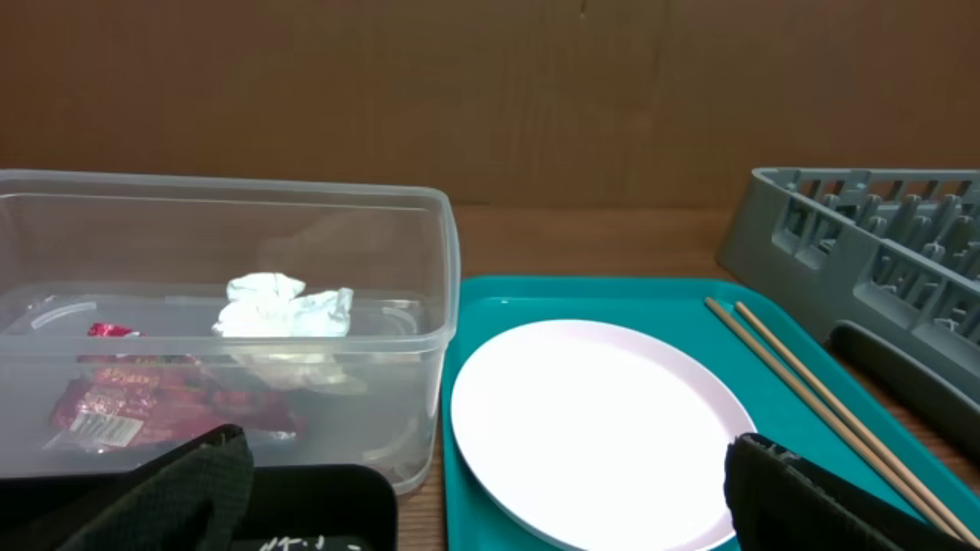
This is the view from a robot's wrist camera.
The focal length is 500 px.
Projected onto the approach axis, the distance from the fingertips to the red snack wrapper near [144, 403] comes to 11 centimetres.
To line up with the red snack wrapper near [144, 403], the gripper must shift left.
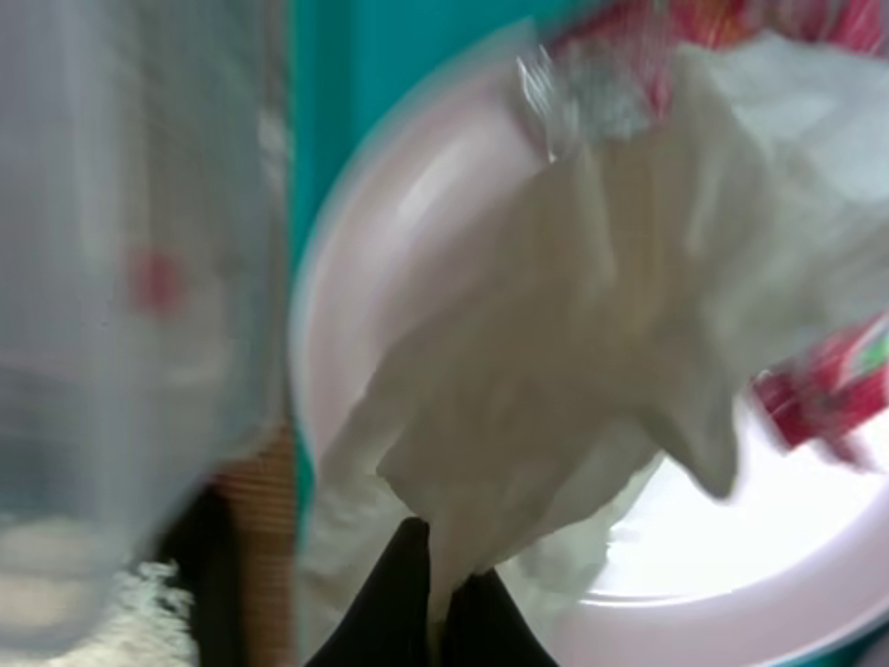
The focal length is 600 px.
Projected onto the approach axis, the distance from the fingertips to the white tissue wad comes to 8 centimetres.
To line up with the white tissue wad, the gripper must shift right.
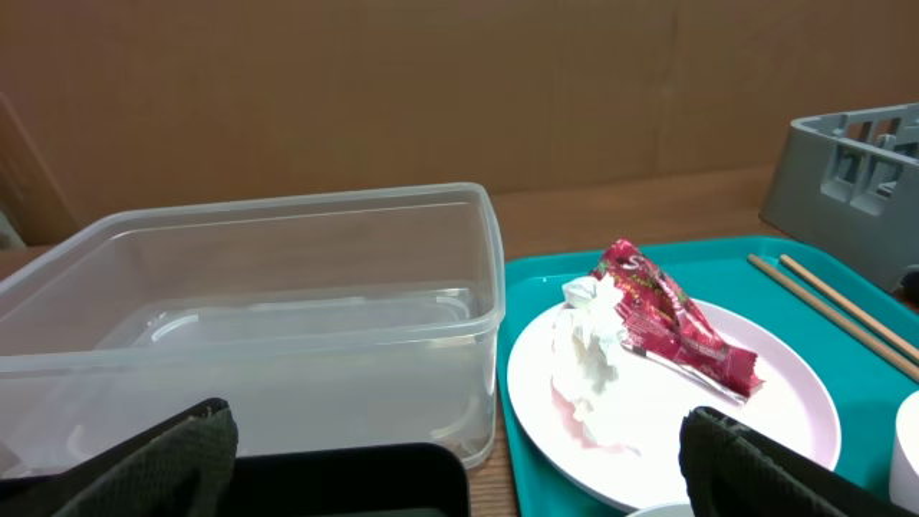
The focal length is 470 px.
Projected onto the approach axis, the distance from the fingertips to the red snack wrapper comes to 20 centimetres.
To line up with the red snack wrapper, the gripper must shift right.
